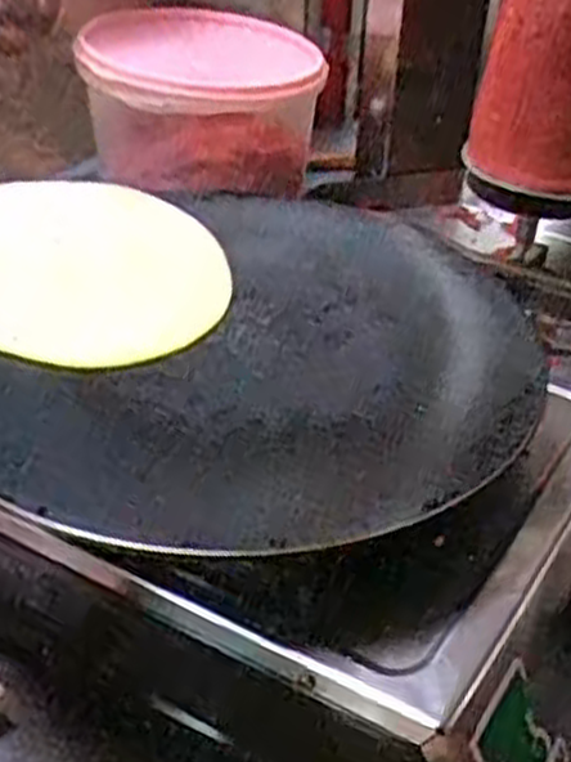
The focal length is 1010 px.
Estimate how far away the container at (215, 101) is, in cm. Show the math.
Endpoints: (75, 68), (329, 68)
Real span ≈ 19.6 cm
Span in pixels = 329 − 75 = 254 px
Depth = focal length × real span / span in pixels = 1010 × 19.6 / 254 = 77.9 cm
